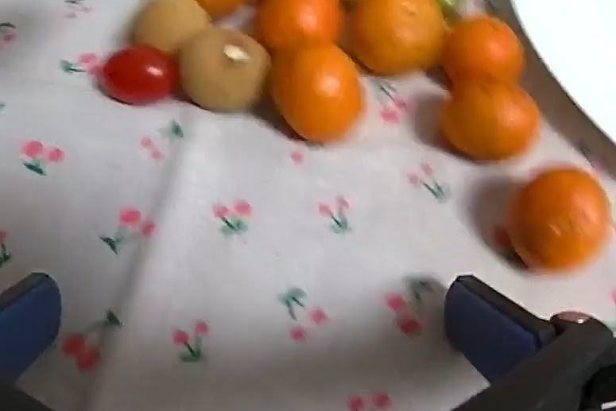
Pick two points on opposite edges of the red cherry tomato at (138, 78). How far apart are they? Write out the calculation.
Real size ≈ 2.0 cm
Edges: (138, 44), (138, 104)
Size in the image = 104 − 44 = 60 px
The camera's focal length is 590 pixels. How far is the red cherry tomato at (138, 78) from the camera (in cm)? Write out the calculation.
Distance = focal length × real size / size in the image = 590 × 2.0 / 60 = 19.7 cm
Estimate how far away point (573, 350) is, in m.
0.07
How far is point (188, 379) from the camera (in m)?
0.15
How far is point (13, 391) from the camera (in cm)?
6.8
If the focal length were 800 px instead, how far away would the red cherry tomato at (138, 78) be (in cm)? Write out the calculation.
Distance = focal length × real size / size in the image = 800 × 2.0 / 60 = 26.7 cm
